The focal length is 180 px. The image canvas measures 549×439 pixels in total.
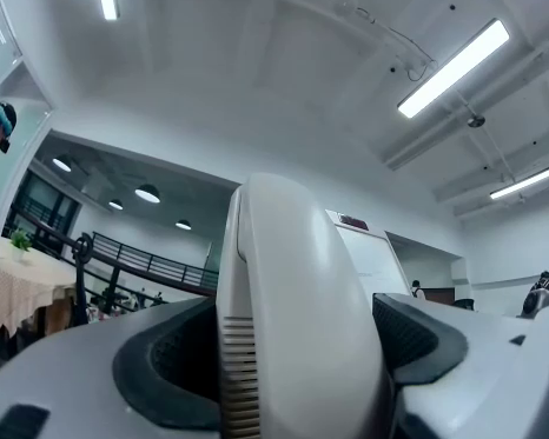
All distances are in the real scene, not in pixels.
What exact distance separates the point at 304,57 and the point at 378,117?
1.394 metres

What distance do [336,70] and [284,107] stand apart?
37.32 inches

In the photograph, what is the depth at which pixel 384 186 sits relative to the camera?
2611 mm

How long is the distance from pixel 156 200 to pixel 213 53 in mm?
2846

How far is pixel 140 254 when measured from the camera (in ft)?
19.710

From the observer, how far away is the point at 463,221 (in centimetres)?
317.5

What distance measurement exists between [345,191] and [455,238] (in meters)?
3.309

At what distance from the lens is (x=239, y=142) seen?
7.039 feet

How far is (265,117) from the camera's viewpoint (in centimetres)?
233.9

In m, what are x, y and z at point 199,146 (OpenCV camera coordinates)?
(-0.919, -0.867, 1.999)

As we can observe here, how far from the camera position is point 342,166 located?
8.105ft

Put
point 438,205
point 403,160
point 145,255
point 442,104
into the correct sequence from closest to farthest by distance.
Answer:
point 442,104, point 403,160, point 438,205, point 145,255

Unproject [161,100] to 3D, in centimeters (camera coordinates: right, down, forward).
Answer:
(-163.0, -162.8, 202.2)

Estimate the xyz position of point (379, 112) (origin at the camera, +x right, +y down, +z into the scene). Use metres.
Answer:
(1.533, -1.599, 2.086)

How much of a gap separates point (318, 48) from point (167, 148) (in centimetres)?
220.0

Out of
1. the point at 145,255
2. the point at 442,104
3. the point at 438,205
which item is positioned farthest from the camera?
the point at 145,255

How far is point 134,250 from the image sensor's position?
597.8 cm

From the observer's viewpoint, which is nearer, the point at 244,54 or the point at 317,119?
the point at 244,54

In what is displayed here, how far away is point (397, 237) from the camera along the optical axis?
8.071ft

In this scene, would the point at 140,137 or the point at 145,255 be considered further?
the point at 145,255

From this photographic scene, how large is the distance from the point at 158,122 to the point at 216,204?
469.0 cm

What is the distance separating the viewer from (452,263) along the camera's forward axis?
3.104 metres

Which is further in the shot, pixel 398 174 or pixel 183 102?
pixel 398 174
